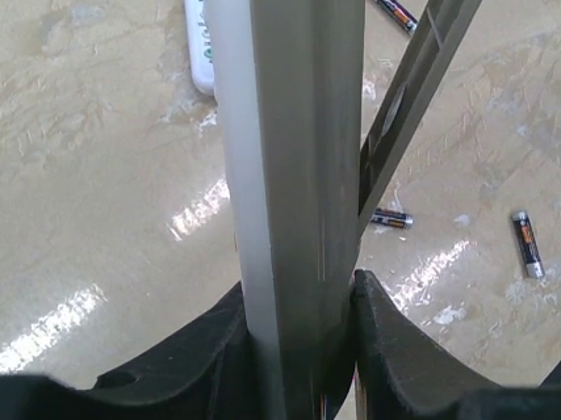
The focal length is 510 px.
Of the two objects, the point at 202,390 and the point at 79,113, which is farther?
the point at 79,113

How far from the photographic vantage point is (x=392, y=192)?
1.007ft

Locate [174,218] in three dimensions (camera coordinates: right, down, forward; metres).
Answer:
(-0.058, 0.004, 0.291)

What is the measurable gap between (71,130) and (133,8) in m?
0.08

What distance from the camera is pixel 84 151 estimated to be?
0.953 ft

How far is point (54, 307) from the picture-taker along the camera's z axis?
0.28m

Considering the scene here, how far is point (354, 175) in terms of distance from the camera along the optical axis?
0.293 ft

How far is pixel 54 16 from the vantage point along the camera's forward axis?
11.76 inches

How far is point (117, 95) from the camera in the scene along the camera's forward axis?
29.7cm

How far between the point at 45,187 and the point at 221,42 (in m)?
0.25

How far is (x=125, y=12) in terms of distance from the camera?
304 mm

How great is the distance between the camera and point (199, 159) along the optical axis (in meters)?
0.30

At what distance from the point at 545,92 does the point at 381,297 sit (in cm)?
28.4

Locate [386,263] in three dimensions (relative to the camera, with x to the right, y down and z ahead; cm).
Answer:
(6.3, 3.1, 30.0)

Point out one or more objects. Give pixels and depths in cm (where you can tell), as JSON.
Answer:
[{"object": "battery cover", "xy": [428, 51]}, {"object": "remote control", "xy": [293, 85], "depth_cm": 6.8}]

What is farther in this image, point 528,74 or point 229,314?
point 528,74

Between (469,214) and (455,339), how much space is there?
3.03 inches

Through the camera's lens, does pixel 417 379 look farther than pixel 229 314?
No
